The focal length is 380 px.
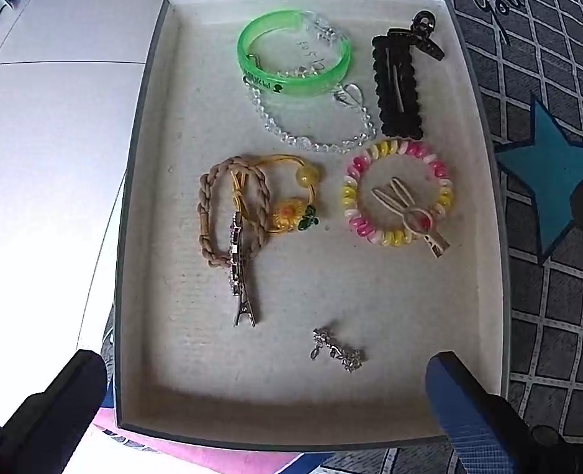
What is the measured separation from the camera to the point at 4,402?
71.6 cm

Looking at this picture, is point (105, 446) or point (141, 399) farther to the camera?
point (105, 446)

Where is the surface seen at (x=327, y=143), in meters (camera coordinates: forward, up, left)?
(0.230, 0.057, -0.022)

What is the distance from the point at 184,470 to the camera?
70.9cm

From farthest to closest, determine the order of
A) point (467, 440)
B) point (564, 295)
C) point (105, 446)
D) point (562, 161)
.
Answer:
point (105, 446), point (562, 161), point (564, 295), point (467, 440)

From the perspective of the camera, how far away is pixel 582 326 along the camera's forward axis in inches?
8.25

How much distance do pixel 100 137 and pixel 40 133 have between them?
0.684 feet

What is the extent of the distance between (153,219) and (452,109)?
209 millimetres

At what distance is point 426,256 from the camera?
215 millimetres

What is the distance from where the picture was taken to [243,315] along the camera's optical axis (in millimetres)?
210

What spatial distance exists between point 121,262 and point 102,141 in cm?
80.3

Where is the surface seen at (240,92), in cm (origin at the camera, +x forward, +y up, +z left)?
(24.0, 9.6, 3.3)

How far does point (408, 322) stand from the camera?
0.208 meters

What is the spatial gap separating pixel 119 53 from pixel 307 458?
3.514ft

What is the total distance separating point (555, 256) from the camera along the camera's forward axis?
220 millimetres

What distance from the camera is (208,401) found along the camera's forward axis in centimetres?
20.1

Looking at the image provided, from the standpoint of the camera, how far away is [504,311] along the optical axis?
0.596 ft

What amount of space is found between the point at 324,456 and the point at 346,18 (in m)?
0.295

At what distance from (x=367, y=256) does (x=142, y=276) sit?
0.430ft

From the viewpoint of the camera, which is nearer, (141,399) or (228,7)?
(141,399)

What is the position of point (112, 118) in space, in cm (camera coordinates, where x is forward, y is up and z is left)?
(86.2, 30.2, 45.0)

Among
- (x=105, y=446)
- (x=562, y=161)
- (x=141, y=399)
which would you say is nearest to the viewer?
(x=141, y=399)

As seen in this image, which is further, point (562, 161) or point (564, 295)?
point (562, 161)
